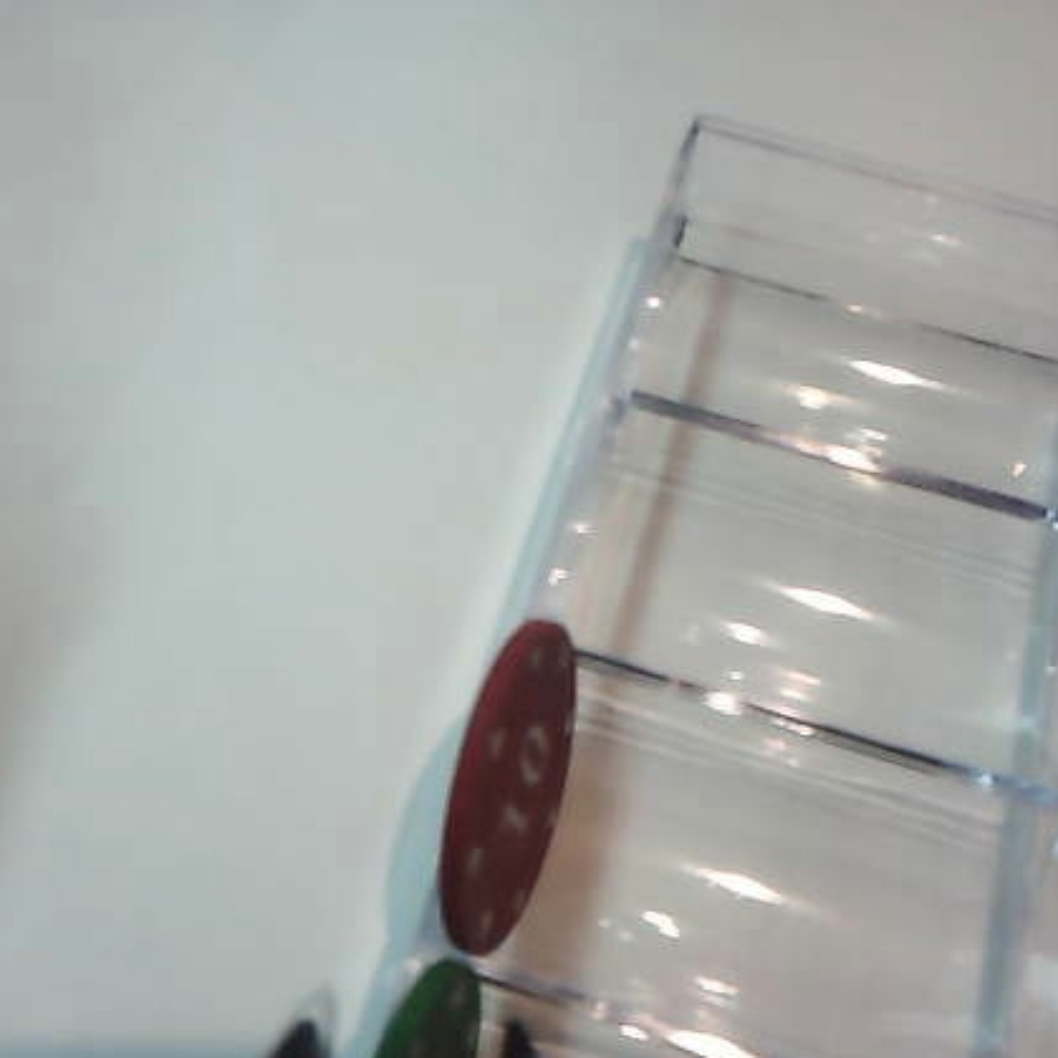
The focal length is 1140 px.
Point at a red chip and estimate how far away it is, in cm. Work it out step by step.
Position in the image: (506, 796)
Opposite edges: (474, 953), (541, 621)
Size in the image = sqrt((541 - 474)^2 + (953 - 621)^2) = 339 px
Physical size ≈ 3.6 cm
Distance = focal length * physical size / size in the image = 1140 * 3.6 / 339 = 12.1 cm
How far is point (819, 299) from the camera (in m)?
0.19
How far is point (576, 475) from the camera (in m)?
0.17
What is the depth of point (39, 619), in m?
0.16
